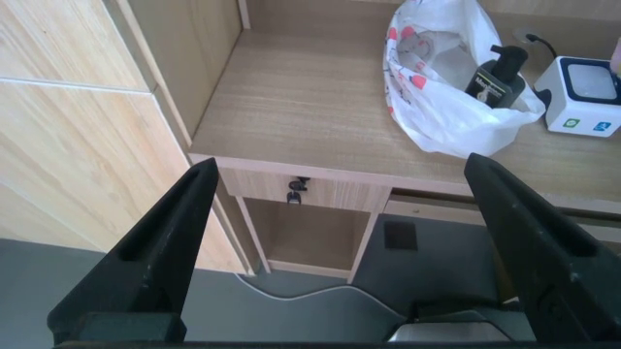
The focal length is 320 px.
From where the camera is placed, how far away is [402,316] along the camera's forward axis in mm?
1017

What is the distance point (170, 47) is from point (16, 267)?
1224 mm

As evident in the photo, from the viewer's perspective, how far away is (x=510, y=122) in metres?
0.411

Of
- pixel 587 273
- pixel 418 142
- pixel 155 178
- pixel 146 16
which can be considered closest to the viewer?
pixel 587 273

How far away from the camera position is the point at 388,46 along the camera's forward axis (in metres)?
0.521

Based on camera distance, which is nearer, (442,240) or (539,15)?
(539,15)

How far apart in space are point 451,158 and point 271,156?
0.267 metres

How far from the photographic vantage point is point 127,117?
0.428 metres

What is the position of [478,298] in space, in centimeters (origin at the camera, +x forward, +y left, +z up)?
(104.6, -54.3, -38.2)

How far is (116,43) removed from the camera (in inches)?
13.02

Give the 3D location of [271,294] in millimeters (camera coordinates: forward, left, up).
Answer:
(1054, 131, -372)

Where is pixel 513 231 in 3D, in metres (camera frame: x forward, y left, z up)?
(0.100, -0.063, -0.016)

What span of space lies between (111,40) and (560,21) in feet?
2.740

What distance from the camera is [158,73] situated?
382mm

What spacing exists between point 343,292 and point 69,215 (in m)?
0.793

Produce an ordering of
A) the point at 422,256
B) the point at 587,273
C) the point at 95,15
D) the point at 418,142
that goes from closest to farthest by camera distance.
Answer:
the point at 587,273 < the point at 95,15 < the point at 418,142 < the point at 422,256

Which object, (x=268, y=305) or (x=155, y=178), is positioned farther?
(x=268, y=305)

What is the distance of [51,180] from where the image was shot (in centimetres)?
61.8

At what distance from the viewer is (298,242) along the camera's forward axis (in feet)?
3.309

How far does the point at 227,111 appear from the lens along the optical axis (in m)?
0.522

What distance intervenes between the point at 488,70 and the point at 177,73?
41.9 centimetres

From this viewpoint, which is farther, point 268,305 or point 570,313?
point 268,305

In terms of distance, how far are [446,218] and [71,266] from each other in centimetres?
124.3
